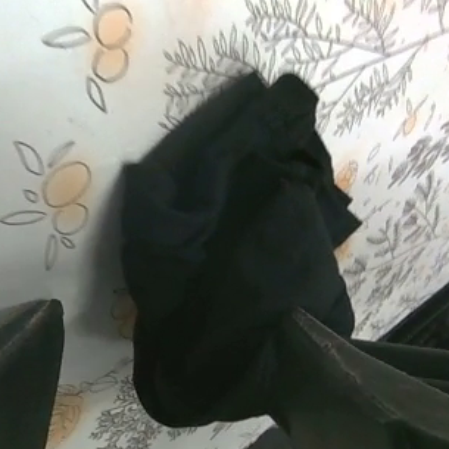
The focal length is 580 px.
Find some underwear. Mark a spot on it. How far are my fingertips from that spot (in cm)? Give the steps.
Where the fingertips would meet: pixel (167, 316), depth ≈ 14.9 cm
Underwear: pixel (228, 228), depth ≈ 14.5 cm
Forward = object depth − fingertip depth = 14.5 − 14.9 = -0.4 cm
Right of the fingertips ≈ 1.5 cm
Down from the fingertips ≈ -2.2 cm
Distance = √(forward² + right² + down²) = √((-0.4)² + 1.5² + (-2.2)²) = 2.7 cm
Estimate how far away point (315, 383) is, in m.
0.114
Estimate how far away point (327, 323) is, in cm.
15.5
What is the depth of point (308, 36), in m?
0.169
